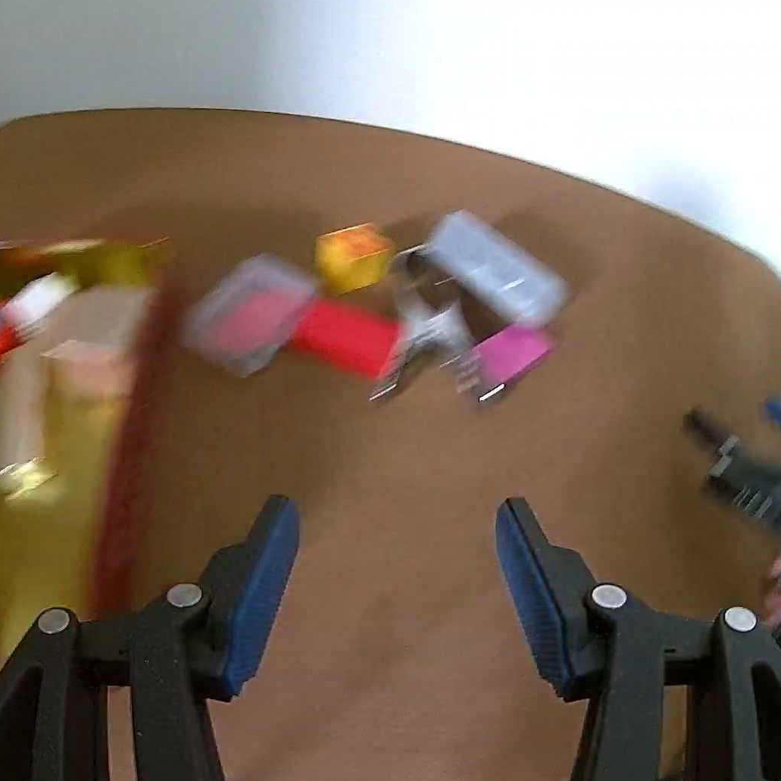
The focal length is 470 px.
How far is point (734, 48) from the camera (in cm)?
32.6
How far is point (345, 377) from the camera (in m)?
0.292
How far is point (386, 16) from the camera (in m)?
0.376
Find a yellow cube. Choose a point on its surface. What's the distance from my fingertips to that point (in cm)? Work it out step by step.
Where the fingertips would meet: at (396, 492), depth ≈ 13.1 cm
Yellow cube: at (351, 258), depth ≈ 30.7 cm
Forward = object depth − fingertip depth = 30.7 − 13.1 = 17.6 cm
Right of the fingertips ≈ -3.1 cm
Down from the fingertips ≈ -11.0 cm
Total distance = √(forward² + right² + down²) = √(17.6² + (-3.1)² + (-11.0)²) = 21.0 cm
